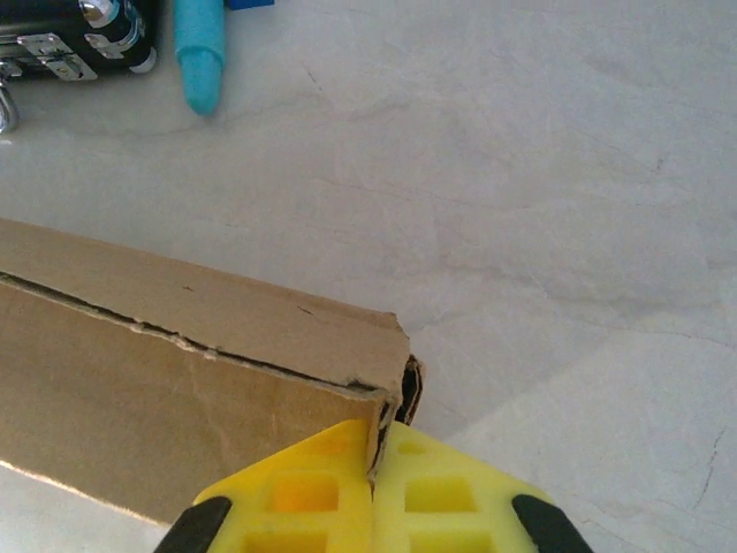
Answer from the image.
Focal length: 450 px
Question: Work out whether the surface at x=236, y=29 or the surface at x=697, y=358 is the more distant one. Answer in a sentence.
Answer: In this photo, of the surface at x=236, y=29 and the surface at x=697, y=358, the more distant one is the surface at x=236, y=29.

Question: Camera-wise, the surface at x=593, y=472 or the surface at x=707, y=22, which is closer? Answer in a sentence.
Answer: Of the surface at x=593, y=472 and the surface at x=707, y=22, the shallower in depth is the surface at x=593, y=472.

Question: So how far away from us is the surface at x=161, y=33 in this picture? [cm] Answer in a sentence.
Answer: The surface at x=161, y=33 appears at a camera distance of 32 cm.

